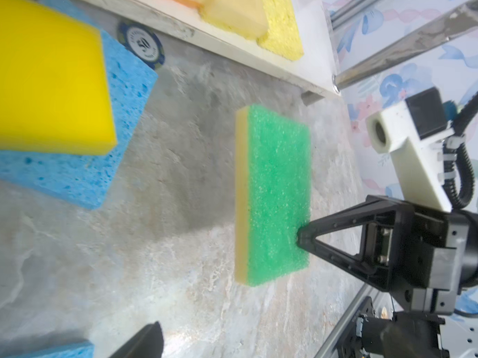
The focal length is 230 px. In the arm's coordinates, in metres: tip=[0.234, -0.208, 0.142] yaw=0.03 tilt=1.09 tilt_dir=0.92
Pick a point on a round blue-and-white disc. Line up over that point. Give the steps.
Round blue-and-white disc: at (142, 44)
Where the gripper would land: (132, 311)
Error right in the image ≈ -0.028 m (as if seen from straight overhead; perspective puts the point's pixel right of the landing spot)
Error up in the image ≈ 0.210 m
Image right, in the arm's axes = (cos(yaw), sin(yaw)) = (cos(0.03), sin(0.03)) = (1.000, 0.030)
Image up, in the arm's axes = (-sin(yaw), cos(yaw)) = (-0.030, 1.000)
Move = error right × image right + error up × image up = -0.028 × (1.000, 0.030) + 0.210 × (-0.030, 1.000) = (-0.034, 0.209) m
New position = tip + move = (0.234, -0.208) + (-0.034, 0.209) = (0.200, 0.001) m
Distance to move = √((-0.034)² + 0.209²) = 0.212 m
Already lined up (within 0.02 m)? 0.212 ≥ 0.02, so no
